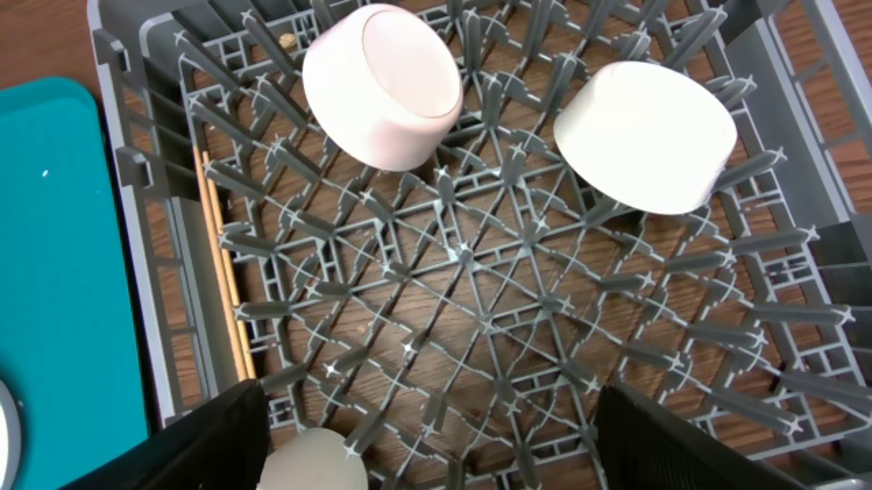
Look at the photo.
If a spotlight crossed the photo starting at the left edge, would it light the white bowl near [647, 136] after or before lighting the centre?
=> after
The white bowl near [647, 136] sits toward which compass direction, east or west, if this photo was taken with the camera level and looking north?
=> east
